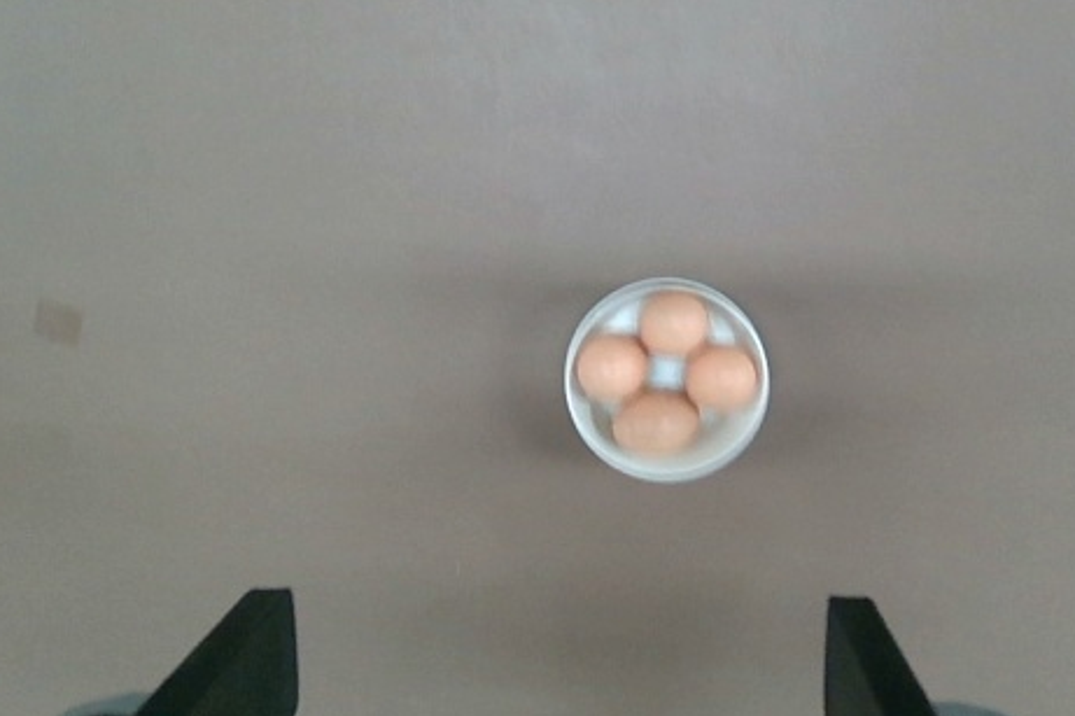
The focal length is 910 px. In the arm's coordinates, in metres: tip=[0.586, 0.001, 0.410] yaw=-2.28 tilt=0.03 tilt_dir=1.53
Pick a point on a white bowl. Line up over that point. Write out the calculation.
White bowl: at (728, 432)
Going straight down, the gripper lands at: (619, 299)
Offset right in the image ≈ 0.065 m
Offset up in the image ≈ -0.081 m
Image right, in the arm's axes = (cos(yaw), sin(yaw)) = (cos(-2.28), sin(-2.28)) = (-0.651, -0.759)
Image up, in the arm's axes = (-sin(yaw), cos(yaw)) = (0.759, -0.651)
Move = offset right × image right + offset up × image up = 0.065 × (-0.651, -0.759) + (-0.081) × (0.759, -0.651) = (-0.104, 0.003) m
New position = tip + move = (0.586, 0.001) + (-0.104, 0.003) = (0.482, 0.004) m
Length of the move = √((-0.104)² + 0.003²) = 0.104 m
Lined up before moving (within 0.02 m)? 0.104 ≥ 0.02, so no
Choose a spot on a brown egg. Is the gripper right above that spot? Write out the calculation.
Brown egg: at (656, 423)
Going straight down, the gripper lands at: (619, 299)
Offset right in the image ≈ 0.021 m
Offset up in the image ≈ -0.073 m
Image right, in the arm's axes = (cos(yaw), sin(yaw)) = (cos(-2.28), sin(-2.28)) = (-0.651, -0.759)
Image up, in the arm's axes = (-sin(yaw), cos(yaw)) = (0.759, -0.651)
Move = offset right × image right + offset up × image up = 0.021 × (-0.651, -0.759) + (-0.073) × (0.759, -0.651) = (-0.069, 0.032) m
New position = tip + move = (0.586, 0.001) + (-0.069, 0.032) = (0.517, 0.033) m
Length of the move = √((-0.069)² + 0.032²) = 0.076 m
Lined up (within 0.02 m)? 0.076 ≥ 0.02, so no
